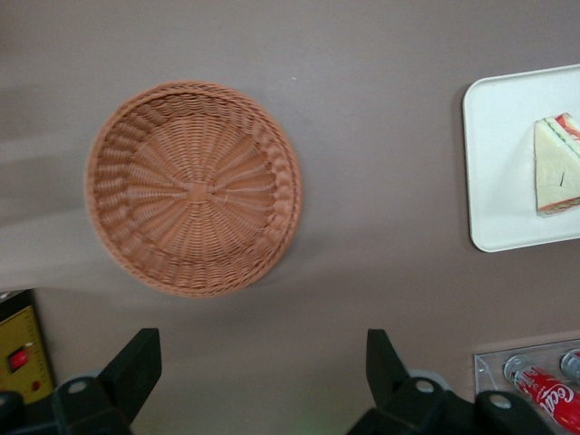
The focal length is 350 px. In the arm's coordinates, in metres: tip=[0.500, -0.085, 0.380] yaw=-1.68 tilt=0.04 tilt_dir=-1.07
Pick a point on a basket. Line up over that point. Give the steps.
Basket: pixel (194, 186)
Spot straight below the gripper: (274, 224)
Gap right in the image ≈ -0.117 m
Gap up in the image ≈ 0.055 m
Image right, in the arm's axes = (cos(yaw), sin(yaw)) = (cos(-1.68), sin(-1.68)) = (-0.109, -0.994)
Image up, in the arm's axes = (-sin(yaw), cos(yaw)) = (0.994, -0.109)
Move = gap right · image right + gap up · image up = -0.117 · (-0.109, -0.994) + 0.055 · (0.994, -0.109) = (0.067, 0.110) m
Goal = tip + move = (0.500, -0.085) + (0.067, 0.110) = (0.567, 0.025) m
Distance to move = √(0.067² + 0.110²) = 0.129 m
Lined up to begin with (within 0.02 m)? 0.129 ≥ 0.02, so no
